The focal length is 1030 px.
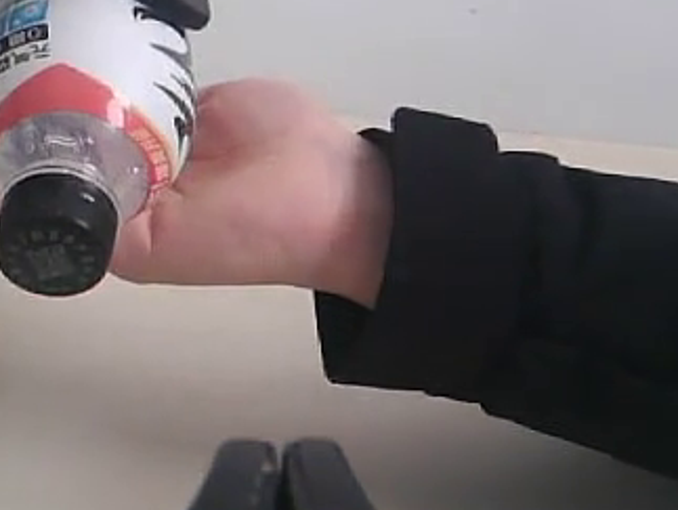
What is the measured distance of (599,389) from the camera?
12.56 inches

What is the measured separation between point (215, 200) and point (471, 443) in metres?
0.167

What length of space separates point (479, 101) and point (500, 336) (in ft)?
1.193

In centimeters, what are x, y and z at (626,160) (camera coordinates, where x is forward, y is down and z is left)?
(64.4, -5.8, -17.5)

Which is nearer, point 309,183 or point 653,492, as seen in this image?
point 309,183

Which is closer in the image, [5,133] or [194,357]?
[5,133]

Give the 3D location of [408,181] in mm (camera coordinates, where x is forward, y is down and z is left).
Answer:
(310, -22, -21)

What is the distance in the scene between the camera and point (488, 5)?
616 mm

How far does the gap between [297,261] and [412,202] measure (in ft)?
0.126

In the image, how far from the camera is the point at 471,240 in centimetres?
30.9

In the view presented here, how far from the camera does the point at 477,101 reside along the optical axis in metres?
0.655

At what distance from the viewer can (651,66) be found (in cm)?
63.6

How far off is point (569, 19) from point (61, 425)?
39.1cm

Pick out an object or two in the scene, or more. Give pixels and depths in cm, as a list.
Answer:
- held bottle (72, 99): 24.4 cm

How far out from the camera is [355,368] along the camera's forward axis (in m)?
0.325

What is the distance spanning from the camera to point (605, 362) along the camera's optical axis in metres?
0.317

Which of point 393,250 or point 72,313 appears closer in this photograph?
point 393,250

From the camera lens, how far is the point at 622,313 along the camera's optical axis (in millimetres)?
314
